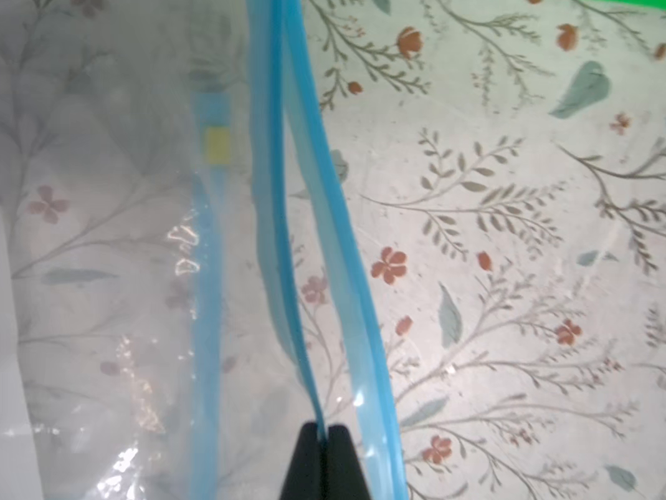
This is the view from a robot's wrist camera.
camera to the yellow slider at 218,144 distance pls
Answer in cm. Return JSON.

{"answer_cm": 17.2}

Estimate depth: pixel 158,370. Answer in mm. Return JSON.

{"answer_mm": 189}

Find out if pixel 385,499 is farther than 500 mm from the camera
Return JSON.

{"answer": false}

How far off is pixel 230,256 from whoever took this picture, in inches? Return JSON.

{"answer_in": 7.2}

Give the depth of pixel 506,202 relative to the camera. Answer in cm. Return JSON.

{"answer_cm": 20.2}

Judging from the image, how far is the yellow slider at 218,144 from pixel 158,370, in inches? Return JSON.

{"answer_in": 3.8}

